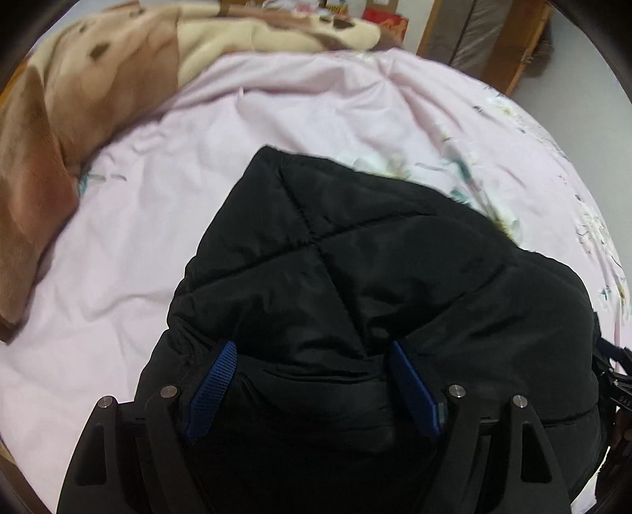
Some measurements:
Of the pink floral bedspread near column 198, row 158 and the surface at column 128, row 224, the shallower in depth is the surface at column 128, row 224.
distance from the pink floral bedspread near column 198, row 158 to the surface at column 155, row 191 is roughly 6 centimeters
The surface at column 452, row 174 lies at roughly 24 centimeters from the camera.
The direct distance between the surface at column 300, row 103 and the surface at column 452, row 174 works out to 24 centimeters.
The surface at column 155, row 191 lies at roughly 22 centimeters from the camera.
